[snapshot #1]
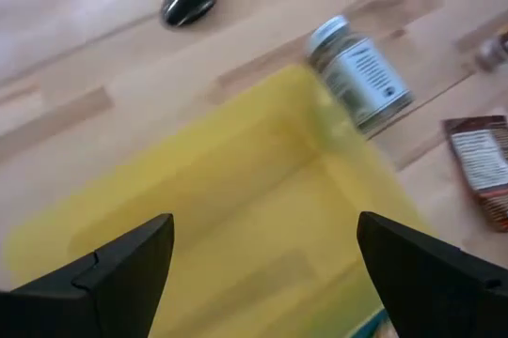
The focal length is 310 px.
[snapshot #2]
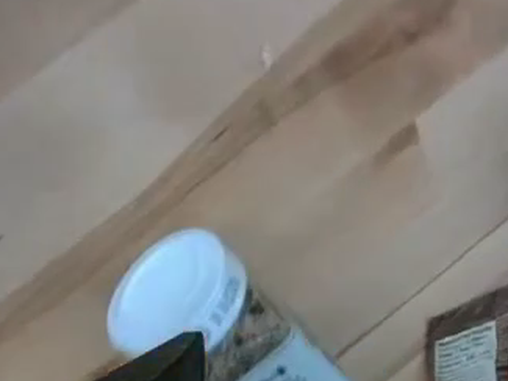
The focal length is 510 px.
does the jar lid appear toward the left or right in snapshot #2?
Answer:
left
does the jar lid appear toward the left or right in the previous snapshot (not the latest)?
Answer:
right
